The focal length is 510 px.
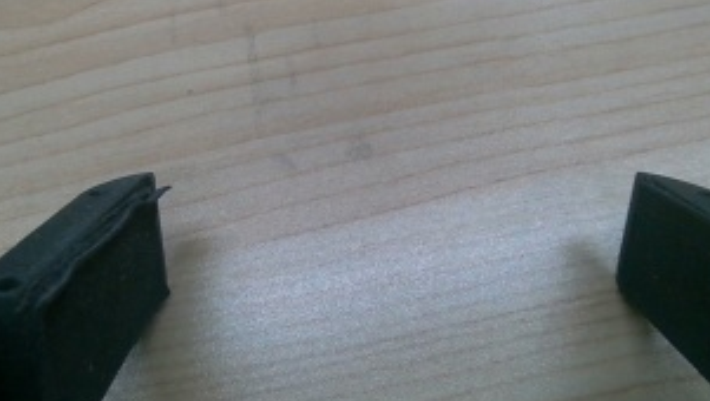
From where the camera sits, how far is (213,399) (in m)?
0.099

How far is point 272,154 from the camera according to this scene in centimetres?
11.9

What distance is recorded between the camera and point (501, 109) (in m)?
0.125

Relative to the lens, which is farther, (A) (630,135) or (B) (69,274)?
(A) (630,135)

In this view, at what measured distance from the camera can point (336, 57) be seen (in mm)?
129

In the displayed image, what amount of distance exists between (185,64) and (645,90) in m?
0.116

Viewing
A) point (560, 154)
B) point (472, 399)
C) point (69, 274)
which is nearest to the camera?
point (69, 274)

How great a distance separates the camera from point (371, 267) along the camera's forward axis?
4.31 inches

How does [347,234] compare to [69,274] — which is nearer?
[69,274]

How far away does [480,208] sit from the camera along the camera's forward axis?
0.115 meters

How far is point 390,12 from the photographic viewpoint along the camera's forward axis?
135 millimetres

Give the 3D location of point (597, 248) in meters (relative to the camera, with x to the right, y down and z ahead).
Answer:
(0.052, 0.010, 0.112)

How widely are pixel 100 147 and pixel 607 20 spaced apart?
0.438ft

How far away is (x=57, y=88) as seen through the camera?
12.4 cm

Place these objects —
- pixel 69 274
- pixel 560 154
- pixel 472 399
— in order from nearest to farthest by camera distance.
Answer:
pixel 69 274, pixel 472 399, pixel 560 154

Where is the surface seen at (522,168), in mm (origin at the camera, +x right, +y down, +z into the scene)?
(38, -7, 119)

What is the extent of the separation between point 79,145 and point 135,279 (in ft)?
0.184

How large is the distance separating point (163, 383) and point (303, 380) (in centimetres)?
2.7

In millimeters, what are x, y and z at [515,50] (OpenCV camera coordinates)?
(41, -39, 131)

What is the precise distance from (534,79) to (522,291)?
5.4cm

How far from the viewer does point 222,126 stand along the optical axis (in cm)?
12.1

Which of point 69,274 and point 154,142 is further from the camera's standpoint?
point 154,142
